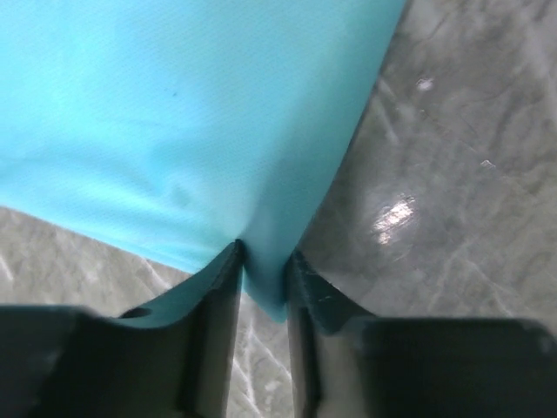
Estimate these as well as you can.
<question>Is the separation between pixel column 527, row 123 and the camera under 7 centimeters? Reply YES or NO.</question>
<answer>NO.</answer>
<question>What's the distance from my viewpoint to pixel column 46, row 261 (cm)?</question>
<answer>18.0 centimeters.</answer>
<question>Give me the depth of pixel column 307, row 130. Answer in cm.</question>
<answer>13.3 centimeters.</answer>
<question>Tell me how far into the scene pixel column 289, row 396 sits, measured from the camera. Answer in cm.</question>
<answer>17.6 centimeters.</answer>
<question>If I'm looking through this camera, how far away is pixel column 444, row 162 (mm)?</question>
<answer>132 millimeters.</answer>
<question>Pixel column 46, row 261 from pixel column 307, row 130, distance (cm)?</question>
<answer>15.5 centimeters.</answer>
